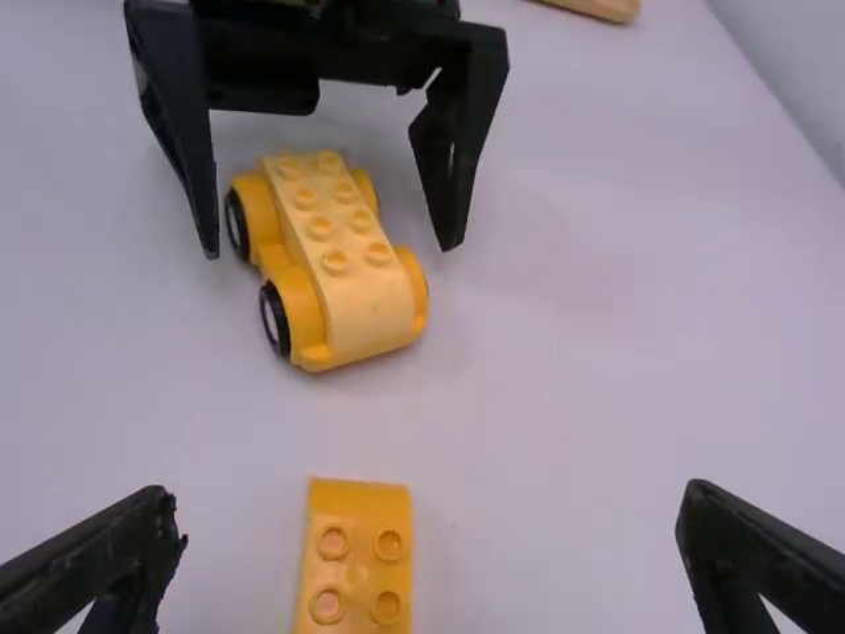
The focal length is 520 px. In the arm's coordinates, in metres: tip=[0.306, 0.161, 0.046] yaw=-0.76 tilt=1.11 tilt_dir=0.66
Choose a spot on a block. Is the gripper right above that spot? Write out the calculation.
Block: at (353, 555)
Where the gripper would land: (362, 577)
Error right in the picture ~ -0.003 m
Error up in the picture ~ 0.005 m
Picture right, in the arm's axes = (cos(yaw), sin(yaw)) = (cos(-0.76), sin(-0.76)) = (0.725, -0.689)
Picture up, in the arm's axes = (-sin(yaw), cos(yaw)) = (0.689, 0.725)
Move = error right * picture right + error up * picture up = -0.003 * (0.725, -0.689) + 0.005 * (0.689, 0.725) = (0.001, 0.006) m
New position = tip + move = (0.306, 0.161) + (0.001, 0.006) = (0.307, 0.167) m
Length of the move = sqrt(0.001**2 + 0.006**2) = 0.006 m
Lined up (within 0.02 m)? 0.006 < 0.02, so yes
